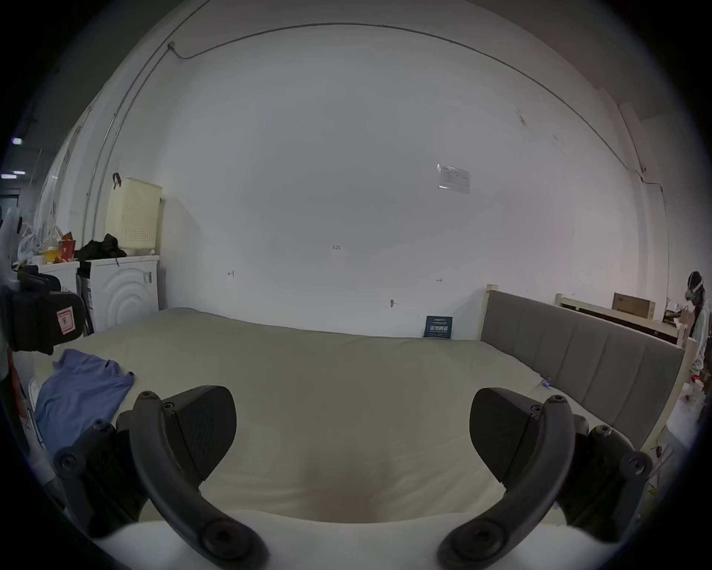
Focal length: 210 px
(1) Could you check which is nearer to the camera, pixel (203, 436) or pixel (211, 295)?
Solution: The closer one is pixel (203, 436).
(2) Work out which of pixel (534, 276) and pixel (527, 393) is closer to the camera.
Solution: Pixel (527, 393) is nearer the lens.
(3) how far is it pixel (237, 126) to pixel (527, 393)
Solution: That's roughly 2065 millimeters.
